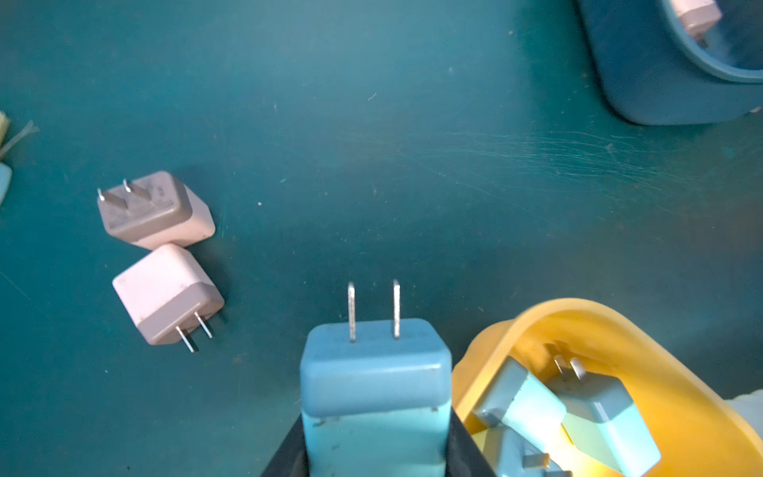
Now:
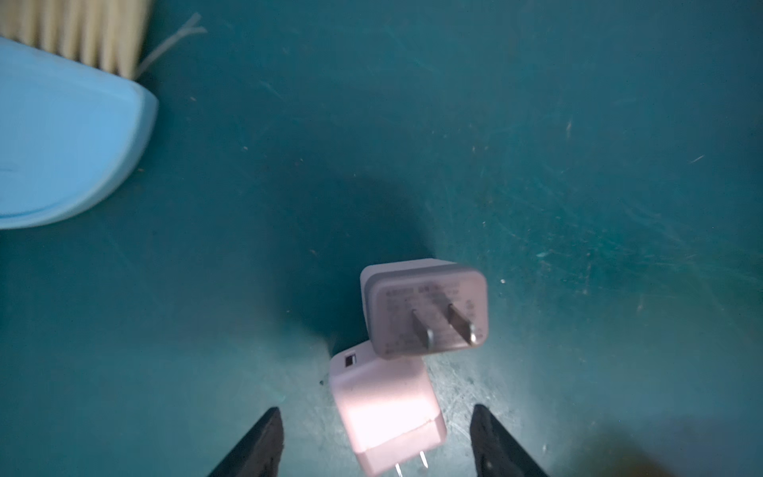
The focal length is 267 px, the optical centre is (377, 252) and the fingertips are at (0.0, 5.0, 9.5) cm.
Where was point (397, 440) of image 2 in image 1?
[167, 307]
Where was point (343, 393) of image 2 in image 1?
[120, 285]
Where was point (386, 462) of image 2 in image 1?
[163, 326]
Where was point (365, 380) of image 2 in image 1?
[133, 272]
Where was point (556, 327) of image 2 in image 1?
[313, 223]
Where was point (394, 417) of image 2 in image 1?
[158, 290]
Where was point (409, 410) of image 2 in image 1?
[166, 280]
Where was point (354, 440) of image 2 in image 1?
[131, 315]
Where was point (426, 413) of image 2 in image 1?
[184, 281]
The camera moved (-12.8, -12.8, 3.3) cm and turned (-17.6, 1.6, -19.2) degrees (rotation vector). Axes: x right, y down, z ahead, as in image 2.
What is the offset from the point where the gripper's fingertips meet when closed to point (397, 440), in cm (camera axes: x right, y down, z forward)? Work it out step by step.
Same point in image 1: (167, 307)
Lens distortion: small
With the camera's turn undone = (167, 307) rotated by (17.6, -1.6, 19.2) degrees = (156, 149)
Shift in y = 149 − 440 = -291 px
Pixels from centre = 149 − 252 = -103 px
Depth = (focal length × move down − pixels from centre × move ahead) / shift = (267 × (-12.8) − (-103) × 3.3) / (-291) = (-3417.6 − (-339.9)) / (-291) = -3077.7 / (-291) = 10.6 cm
Right of the camera ≈ 0.8 cm
Down from the camera ≈ 7.0 cm
Offset = (right, down, depth) − fingertips = (0.8, 7.0, 10.6) − (0.0, 5.0, 9.5) = (0.8, 2.0, 1.1) cm
Is that point where the fingertips would close? no
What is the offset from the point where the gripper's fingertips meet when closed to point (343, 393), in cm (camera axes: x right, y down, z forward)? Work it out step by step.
Same point in image 1: (120, 285)
Lens distortion: small
With the camera's turn undone = (120, 285) rotated by (17.6, -1.6, 19.2) degrees = (107, 107)
Shift in y = 107 − 393 = -286 px
Pixels from centre = 107 − 252 = -145 px
Depth = (focal length × move down − pixels from centre × move ahead) / shift = (267 × (-12.8) − (-145) × 3.3) / (-286) = (-3417.6 − (-478.5)) / (-286) = -2939.1 / (-286) = 10.3 cm
Right of the camera ≈ -1.3 cm
Down from the camera ≈ 5.1 cm
Offset = (right, down, depth) − fingertips = (-1.3, 5.1, 10.3) − (0.0, 5.0, 9.5) = (-1.3, 0.1, 0.8) cm
Is that point where the fingertips would close? maybe
